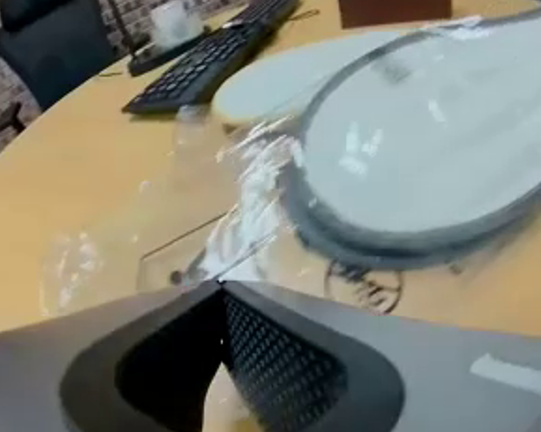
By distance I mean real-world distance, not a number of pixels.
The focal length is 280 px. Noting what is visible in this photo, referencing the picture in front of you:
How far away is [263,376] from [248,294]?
0.03 meters

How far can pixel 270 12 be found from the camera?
39.2 centimetres

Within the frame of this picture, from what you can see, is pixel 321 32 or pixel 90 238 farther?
pixel 321 32

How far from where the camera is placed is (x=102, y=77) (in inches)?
19.67

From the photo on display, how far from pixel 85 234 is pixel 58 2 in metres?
1.27

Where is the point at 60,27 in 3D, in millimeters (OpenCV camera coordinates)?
(-880, -774, 804)

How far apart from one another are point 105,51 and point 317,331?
4.536ft

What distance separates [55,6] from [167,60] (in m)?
0.96

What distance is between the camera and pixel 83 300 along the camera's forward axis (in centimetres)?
17.2

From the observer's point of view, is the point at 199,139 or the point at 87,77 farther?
the point at 87,77

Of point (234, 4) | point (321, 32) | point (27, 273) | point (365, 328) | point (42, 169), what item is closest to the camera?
point (365, 328)

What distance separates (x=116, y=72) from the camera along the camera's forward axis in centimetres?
49.7

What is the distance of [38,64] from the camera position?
32.38 inches

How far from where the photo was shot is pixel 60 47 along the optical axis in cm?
84.5

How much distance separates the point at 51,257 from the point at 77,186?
9.2 centimetres

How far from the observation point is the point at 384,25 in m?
0.33

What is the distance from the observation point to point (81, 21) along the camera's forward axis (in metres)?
0.84

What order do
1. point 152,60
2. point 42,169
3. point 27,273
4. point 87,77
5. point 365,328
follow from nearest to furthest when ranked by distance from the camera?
point 365,328
point 27,273
point 42,169
point 152,60
point 87,77

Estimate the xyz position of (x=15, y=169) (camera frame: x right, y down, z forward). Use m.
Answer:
(-0.393, -0.053, 0.329)

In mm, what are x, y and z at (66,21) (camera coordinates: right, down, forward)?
(-857, -801, 806)

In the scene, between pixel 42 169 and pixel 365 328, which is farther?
pixel 42 169

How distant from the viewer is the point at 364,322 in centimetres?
8.0

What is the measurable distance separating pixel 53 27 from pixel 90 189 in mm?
1176
